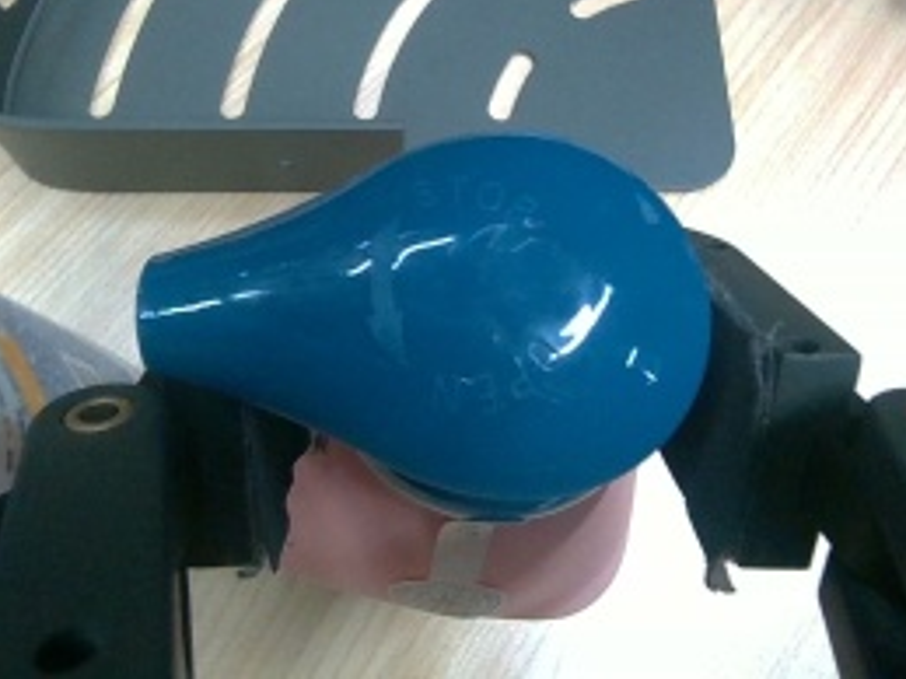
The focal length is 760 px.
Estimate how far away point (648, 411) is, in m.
0.077
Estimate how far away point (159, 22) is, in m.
0.242
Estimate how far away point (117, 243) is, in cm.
22.1
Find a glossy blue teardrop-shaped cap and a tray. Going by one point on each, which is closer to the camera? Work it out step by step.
Glossy blue teardrop-shaped cap: pixel (456, 316), depth ≈ 7.6 cm
Tray: pixel (246, 12), depth ≈ 24.3 cm
Comparison: 7.6 < 24.3
Closer: glossy blue teardrop-shaped cap
